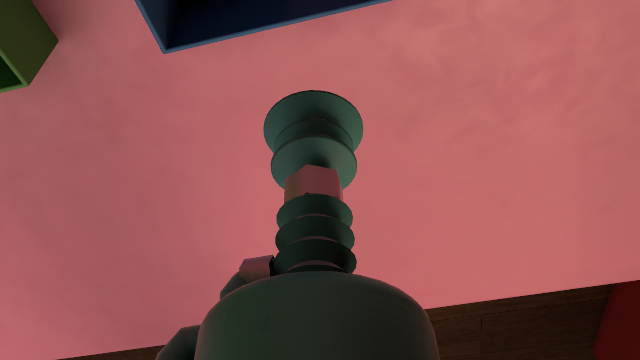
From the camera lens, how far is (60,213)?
43.5 centimetres

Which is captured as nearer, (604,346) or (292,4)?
(292,4)

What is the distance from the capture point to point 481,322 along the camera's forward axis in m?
2.189

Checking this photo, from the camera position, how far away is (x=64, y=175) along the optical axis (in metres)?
0.402

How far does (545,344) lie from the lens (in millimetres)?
2354

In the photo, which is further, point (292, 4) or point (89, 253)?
point (89, 253)

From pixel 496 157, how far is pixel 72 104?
32.2 cm

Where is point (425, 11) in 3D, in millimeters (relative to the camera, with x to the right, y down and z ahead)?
(65, -104, 306)

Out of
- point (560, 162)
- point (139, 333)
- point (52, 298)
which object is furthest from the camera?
point (139, 333)

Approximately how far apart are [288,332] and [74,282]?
0.519m

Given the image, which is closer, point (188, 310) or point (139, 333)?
point (188, 310)

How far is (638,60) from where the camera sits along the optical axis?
0.334 meters

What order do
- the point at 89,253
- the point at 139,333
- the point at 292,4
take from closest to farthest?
the point at 292,4
the point at 89,253
the point at 139,333

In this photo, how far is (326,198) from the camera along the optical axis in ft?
0.324

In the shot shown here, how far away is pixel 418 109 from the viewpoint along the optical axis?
14.20 inches

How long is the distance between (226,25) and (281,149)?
18.1 cm

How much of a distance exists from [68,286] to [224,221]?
20.4 centimetres

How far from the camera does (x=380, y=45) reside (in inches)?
12.70

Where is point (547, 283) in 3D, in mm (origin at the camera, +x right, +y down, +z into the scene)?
(243, 111, 531)

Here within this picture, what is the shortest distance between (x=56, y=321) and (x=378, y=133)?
0.443 meters

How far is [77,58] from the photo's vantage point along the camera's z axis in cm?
32.5

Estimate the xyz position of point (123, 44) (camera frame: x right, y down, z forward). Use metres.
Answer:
(-0.126, -0.087, 0.319)

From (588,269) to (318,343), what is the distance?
1.748 feet
